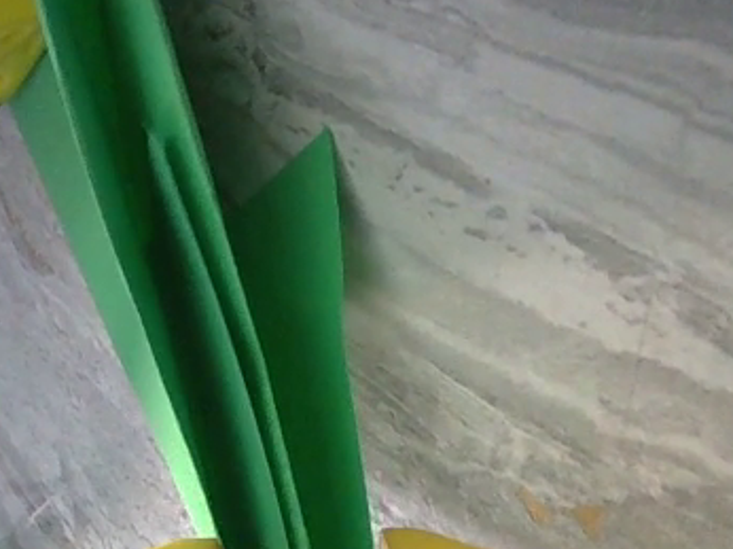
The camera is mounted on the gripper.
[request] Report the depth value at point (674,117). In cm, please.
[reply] Around 7.8 centimeters.
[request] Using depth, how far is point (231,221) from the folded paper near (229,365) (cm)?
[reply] Around 2.9 centimeters.
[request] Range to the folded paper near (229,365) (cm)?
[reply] Around 11.4 centimeters.
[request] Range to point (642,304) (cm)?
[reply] Around 8.6 centimeters.
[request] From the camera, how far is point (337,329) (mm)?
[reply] Around 117 millimeters.
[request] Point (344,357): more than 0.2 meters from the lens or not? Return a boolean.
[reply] False
